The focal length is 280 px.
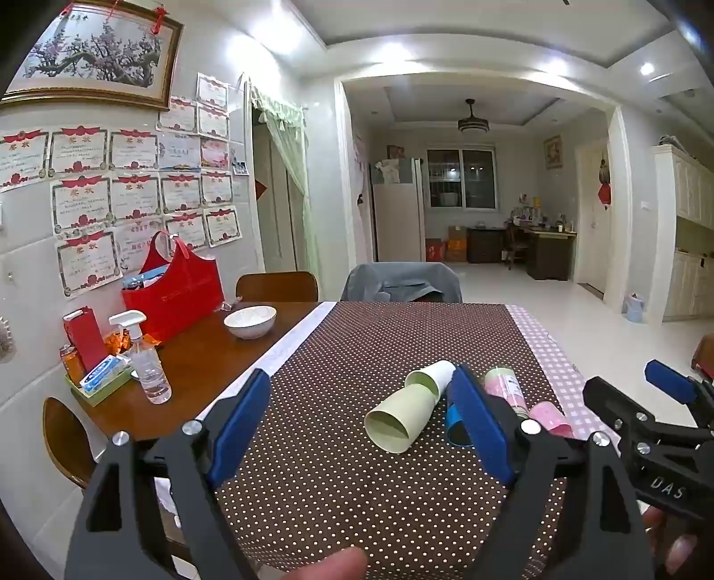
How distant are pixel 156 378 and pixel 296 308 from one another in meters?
0.588

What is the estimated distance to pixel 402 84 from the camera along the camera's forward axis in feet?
7.017

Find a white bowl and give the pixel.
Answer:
(250, 321)

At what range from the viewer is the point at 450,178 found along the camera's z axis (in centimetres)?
464.3

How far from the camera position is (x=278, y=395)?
0.516 metres

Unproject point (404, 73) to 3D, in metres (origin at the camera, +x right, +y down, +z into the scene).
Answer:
(0.431, -2.117, 1.913)

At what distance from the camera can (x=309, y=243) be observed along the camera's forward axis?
2.544m

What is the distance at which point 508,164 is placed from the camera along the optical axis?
4.209 metres

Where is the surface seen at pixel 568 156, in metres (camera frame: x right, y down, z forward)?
(3.162, -2.140, 2.817)

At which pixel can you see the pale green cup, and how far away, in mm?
(400, 417), 342 mm

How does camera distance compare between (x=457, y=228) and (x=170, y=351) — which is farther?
(x=457, y=228)

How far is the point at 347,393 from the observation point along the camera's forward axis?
0.514 metres

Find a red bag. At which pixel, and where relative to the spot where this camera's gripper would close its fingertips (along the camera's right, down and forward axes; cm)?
(174, 295), offset (-65.8, -4.8, 69.3)

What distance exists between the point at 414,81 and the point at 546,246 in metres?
2.838

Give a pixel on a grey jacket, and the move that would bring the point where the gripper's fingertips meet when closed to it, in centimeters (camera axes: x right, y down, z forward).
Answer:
(402,281), offset (18.9, -10.9, 106.1)

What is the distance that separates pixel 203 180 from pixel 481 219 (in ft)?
15.907

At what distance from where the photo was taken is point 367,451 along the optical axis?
1.209 ft

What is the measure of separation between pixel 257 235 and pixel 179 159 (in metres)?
0.788

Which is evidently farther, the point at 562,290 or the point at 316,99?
the point at 562,290

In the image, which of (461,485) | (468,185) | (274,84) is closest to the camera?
(461,485)

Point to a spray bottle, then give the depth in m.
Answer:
(145, 362), 0.452 m

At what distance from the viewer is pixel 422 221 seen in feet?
12.661
